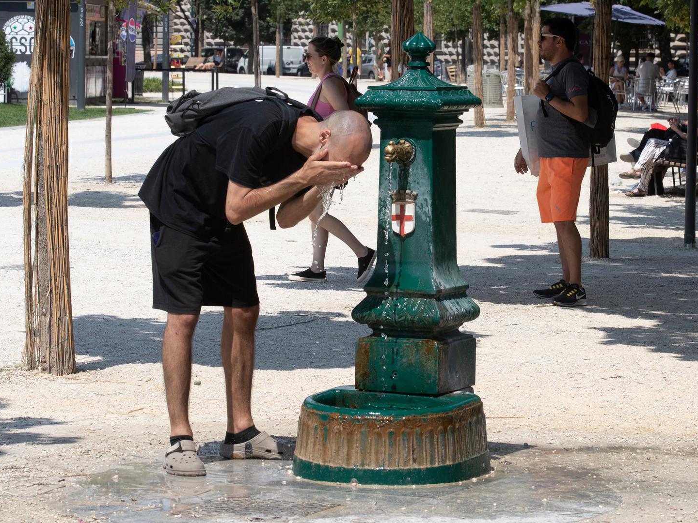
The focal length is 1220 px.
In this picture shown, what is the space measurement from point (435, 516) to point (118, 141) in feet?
59.9

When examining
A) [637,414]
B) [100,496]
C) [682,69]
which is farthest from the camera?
[682,69]

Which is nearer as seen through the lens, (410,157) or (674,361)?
(410,157)

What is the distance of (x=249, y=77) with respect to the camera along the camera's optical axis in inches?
2240

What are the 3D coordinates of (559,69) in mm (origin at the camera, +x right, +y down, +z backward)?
(1374, -1254, -7961)

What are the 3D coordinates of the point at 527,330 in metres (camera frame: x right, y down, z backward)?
(1.10, 0.43, -7.53)

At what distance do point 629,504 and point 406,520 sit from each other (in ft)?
2.61

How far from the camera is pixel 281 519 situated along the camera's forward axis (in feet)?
12.8

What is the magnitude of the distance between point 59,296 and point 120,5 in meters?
13.5

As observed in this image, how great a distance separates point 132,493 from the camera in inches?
166

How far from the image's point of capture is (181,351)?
4.49 meters

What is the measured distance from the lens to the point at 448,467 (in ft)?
14.2

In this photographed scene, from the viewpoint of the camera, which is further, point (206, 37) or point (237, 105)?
point (206, 37)

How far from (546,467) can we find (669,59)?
147ft

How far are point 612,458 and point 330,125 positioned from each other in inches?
68.5

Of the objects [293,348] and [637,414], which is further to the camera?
[293,348]

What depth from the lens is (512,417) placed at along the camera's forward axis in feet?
18.2

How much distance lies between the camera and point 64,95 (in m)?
6.30

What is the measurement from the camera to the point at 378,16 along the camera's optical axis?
53547 mm

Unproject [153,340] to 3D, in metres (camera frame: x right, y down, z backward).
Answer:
(-1.14, 0.46, -7.19)

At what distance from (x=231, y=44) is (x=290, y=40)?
3789mm

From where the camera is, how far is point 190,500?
163 inches

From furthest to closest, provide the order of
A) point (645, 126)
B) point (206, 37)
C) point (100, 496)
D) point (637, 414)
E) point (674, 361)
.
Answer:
1. point (206, 37)
2. point (645, 126)
3. point (674, 361)
4. point (637, 414)
5. point (100, 496)
